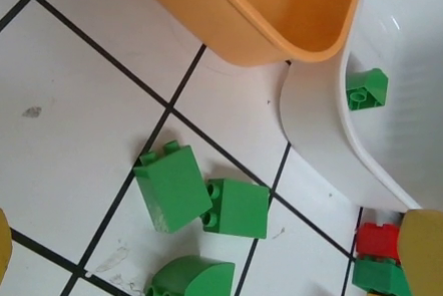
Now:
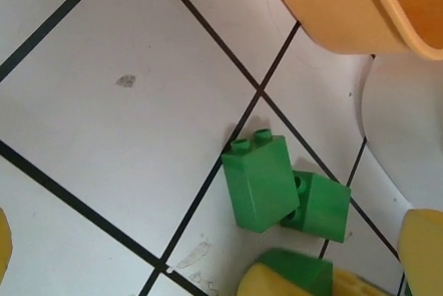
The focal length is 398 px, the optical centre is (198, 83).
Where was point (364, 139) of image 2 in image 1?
[288, 142]
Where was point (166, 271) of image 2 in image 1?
[85, 275]
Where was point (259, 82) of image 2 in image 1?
[167, 101]
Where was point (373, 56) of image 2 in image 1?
[288, 65]
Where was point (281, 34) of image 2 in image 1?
[188, 56]
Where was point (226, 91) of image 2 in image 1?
[133, 112]
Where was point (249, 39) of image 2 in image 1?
[153, 64]
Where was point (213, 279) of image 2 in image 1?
[135, 280]
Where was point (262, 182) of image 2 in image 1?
[169, 187]
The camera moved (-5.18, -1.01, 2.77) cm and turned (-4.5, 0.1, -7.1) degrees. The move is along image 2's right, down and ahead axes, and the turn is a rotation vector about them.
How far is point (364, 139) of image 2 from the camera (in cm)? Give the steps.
In image 1: (288, 142)
Lens distortion: small
Corrected for the turn = (288, 142) rotated by (4.5, -0.1, 7.1) degrees = (280, 121)
Parallax in x = 280 - 364 = -84 px
Pixels from centre = 280 - 198 = 82 px
Depth = (focal length * move right - pixels from centre * move ahead) / parallax = (398 * (-5.18) - 82 * 2.77) / (-84) = (-2061.64 - 227.14) / (-84) = -2288.78 / (-84) = 27.2 cm
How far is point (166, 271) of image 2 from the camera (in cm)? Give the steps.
In image 1: (85, 275)
Lens distortion: small
Corrected for the turn = (85, 275) rotated by (4.5, -0.1, 7.1) degrees = (68, 223)
Parallax in x = 68 - 166 = -98 px
Pixels from centre = 68 - 198 = -130 px
Depth = (focal length * move right - pixels from centre * move ahead) / parallax = (398 * (-5.18) - (-130) * 2.77) / (-98) = (-2061.64 - (-360.1)) / (-98) = -1701.54 / (-98) = 17.4 cm
